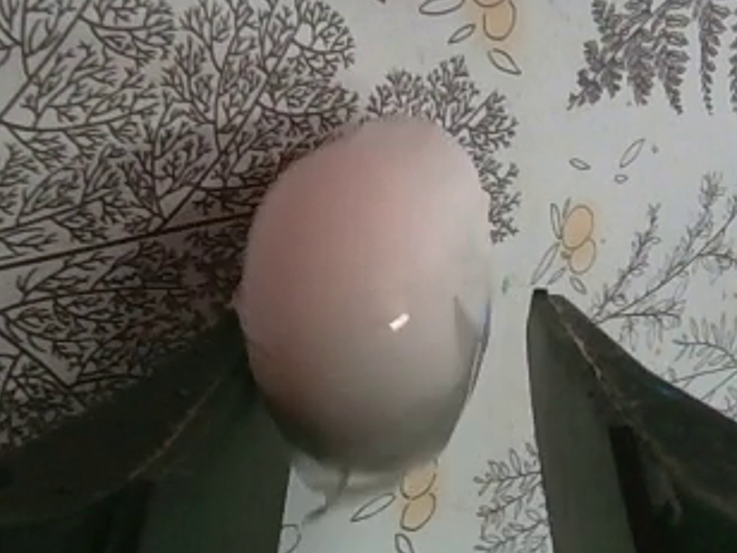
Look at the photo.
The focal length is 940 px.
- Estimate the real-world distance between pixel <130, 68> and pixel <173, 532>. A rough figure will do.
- Close to 7 centimetres.
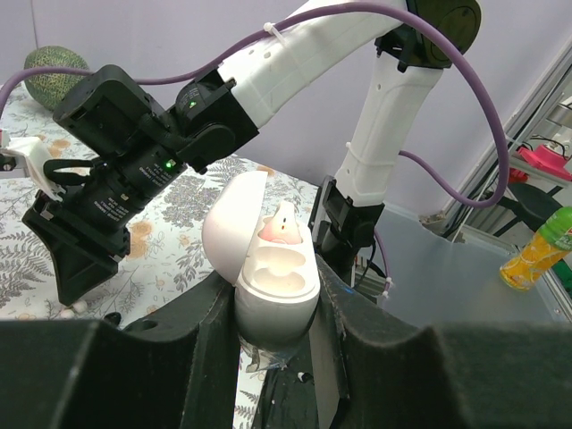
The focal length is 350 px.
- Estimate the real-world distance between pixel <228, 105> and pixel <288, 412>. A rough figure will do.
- Close to 33 centimetres.
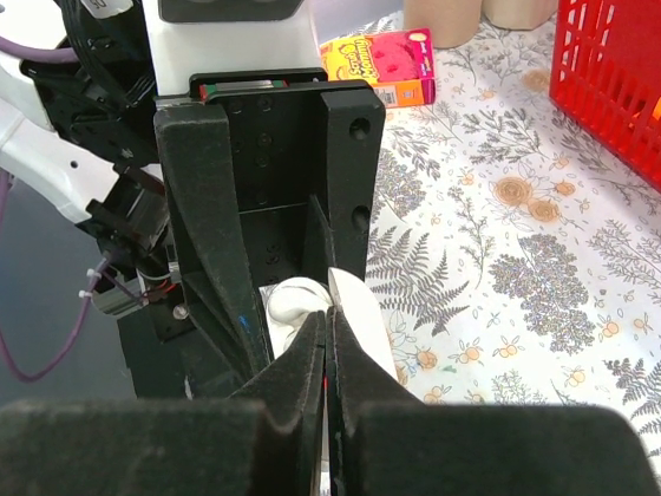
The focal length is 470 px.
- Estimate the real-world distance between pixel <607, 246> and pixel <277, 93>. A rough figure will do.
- Close to 44 centimetres.
